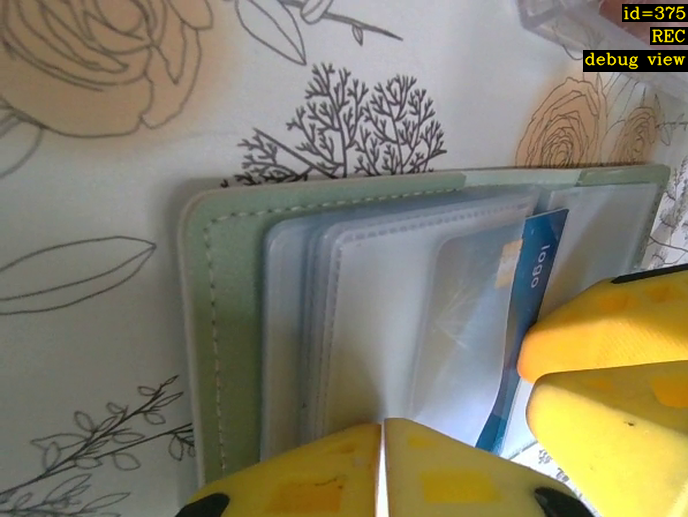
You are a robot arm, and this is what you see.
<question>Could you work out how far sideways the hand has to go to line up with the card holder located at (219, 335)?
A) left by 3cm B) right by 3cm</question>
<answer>A</answer>
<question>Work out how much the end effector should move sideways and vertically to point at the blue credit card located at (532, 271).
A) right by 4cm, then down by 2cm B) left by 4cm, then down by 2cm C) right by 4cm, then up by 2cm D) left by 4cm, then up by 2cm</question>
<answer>C</answer>
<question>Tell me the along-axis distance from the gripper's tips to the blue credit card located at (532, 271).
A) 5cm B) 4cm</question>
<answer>B</answer>
